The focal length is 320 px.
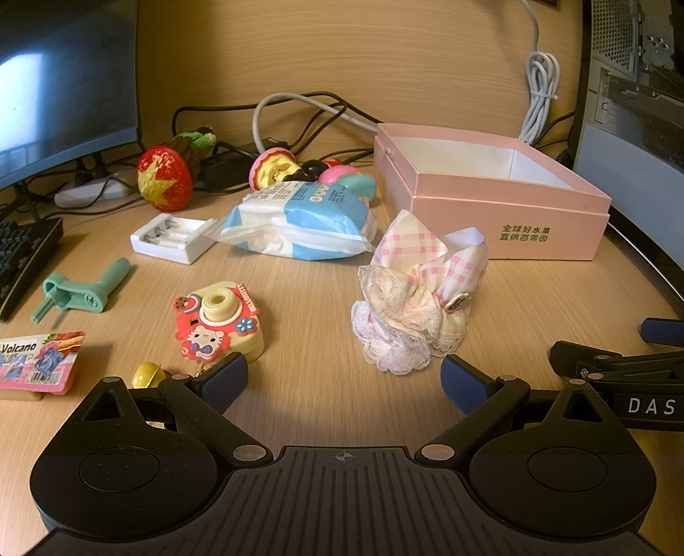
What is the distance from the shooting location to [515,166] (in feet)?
1.14

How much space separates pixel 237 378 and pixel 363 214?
0.14 m

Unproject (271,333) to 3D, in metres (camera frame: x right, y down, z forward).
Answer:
(-0.039, 0.029, 0.175)

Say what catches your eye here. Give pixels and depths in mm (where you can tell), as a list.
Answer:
- blue wipes pack [299,218]: 204 mm
- strawberry toy [165,178]: 262 mm
- keyboard [22,261]
- snack packet [41,362]
- pink checked lace bow [419,300]
- white battery charger [173,238]

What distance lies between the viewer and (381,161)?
0.32 m

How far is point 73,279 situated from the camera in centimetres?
21.3

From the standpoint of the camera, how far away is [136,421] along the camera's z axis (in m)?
0.06

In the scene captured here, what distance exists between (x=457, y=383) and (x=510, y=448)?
0.194 feet

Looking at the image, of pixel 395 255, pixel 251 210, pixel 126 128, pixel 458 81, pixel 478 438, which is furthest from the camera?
pixel 458 81

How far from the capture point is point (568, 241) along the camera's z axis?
222 millimetres

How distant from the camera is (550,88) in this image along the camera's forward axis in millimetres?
293

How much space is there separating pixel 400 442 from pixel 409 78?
400mm

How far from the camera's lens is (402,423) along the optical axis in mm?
132

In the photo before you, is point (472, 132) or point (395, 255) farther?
point (472, 132)

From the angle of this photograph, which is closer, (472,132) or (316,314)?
(316,314)

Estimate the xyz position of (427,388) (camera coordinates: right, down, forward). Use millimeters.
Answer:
(42, 52, 146)

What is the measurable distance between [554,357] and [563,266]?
12.6 cm

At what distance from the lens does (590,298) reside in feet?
0.64
